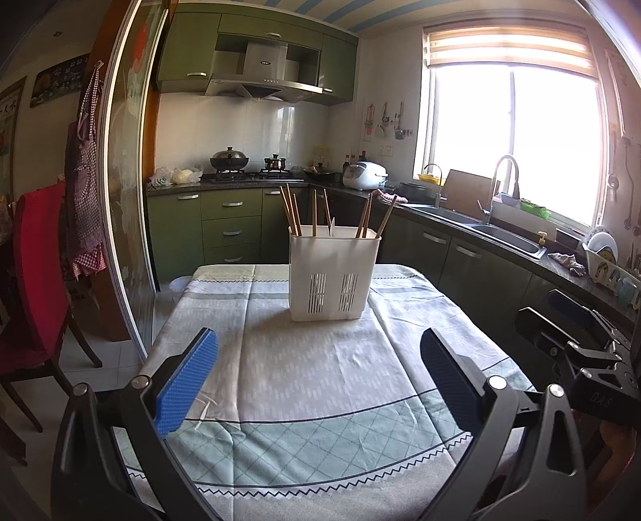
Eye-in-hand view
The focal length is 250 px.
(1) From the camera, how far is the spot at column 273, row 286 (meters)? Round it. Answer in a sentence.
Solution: Its depth is about 0.5 m.
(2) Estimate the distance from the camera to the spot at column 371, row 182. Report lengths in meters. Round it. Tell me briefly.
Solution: Maybe 1.7 m.
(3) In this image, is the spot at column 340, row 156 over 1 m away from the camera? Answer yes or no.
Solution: Yes
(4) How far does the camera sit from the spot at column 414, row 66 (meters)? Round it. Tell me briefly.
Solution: Approximately 1.4 m.
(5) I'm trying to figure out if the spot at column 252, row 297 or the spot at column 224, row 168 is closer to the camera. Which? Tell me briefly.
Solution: The spot at column 252, row 297, it seems.
